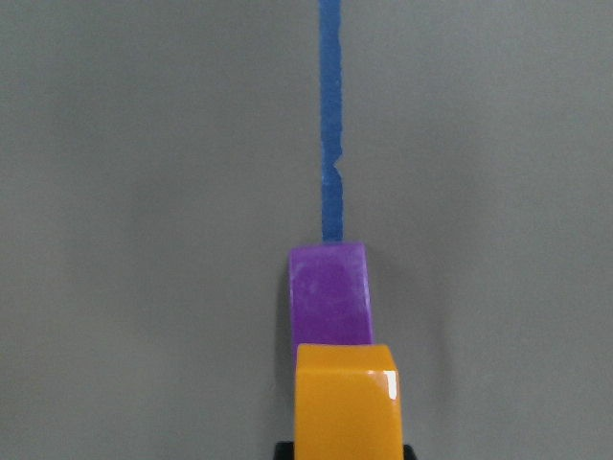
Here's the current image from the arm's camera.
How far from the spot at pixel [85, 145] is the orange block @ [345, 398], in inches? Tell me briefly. Roughly 6.5 inches.
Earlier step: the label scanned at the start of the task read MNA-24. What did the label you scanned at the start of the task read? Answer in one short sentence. The label read MNA-24.
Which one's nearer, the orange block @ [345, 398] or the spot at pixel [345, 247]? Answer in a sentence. That's the orange block @ [345, 398].
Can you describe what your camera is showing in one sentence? An orange block is at the bottom of the view in front of a purple block, with a strip of blue running up the grey surface beyond them.
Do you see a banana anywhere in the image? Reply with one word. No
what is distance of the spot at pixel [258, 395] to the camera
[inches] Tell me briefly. Approximately 8.1 inches.
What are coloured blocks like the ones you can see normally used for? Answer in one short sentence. They are normally used for stacking and building things.
